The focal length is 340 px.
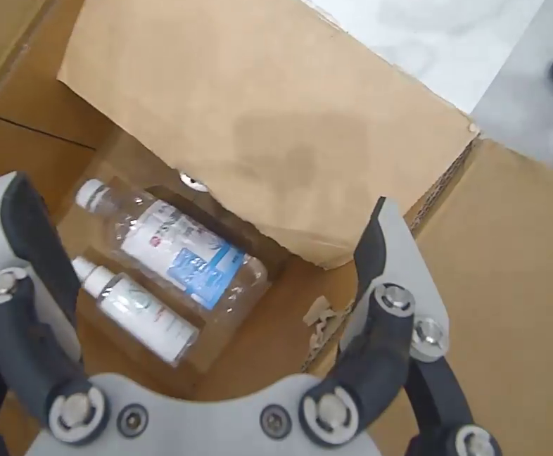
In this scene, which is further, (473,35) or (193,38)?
(473,35)

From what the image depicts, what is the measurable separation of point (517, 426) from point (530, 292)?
0.054 metres

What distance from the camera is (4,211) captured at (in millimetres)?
77

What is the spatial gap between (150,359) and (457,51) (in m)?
0.427

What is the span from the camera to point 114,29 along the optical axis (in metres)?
0.176

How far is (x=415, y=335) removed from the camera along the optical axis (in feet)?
0.298

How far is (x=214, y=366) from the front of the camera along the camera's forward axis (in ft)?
1.048

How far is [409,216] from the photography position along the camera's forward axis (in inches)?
7.59

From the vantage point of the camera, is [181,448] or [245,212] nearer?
[181,448]

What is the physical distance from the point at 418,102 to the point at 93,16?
0.194m

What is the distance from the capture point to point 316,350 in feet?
0.610

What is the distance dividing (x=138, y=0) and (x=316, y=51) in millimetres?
108

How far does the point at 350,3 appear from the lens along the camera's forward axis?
326mm

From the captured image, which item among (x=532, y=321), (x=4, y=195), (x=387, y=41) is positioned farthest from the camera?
(x=387, y=41)

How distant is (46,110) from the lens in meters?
0.207

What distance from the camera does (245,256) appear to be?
0.949ft

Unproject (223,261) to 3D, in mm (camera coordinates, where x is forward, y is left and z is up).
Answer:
(280, 43, -28)

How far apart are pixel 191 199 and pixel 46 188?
0.445ft

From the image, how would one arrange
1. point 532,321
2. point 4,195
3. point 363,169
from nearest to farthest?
1. point 4,195
2. point 532,321
3. point 363,169

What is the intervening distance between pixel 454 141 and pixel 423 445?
147mm

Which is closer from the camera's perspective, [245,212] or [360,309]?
[360,309]

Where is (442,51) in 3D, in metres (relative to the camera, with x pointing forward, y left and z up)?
(0.341, -0.164, 0.173)

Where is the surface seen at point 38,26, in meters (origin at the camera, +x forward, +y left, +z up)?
(0.158, 0.137, 0.117)
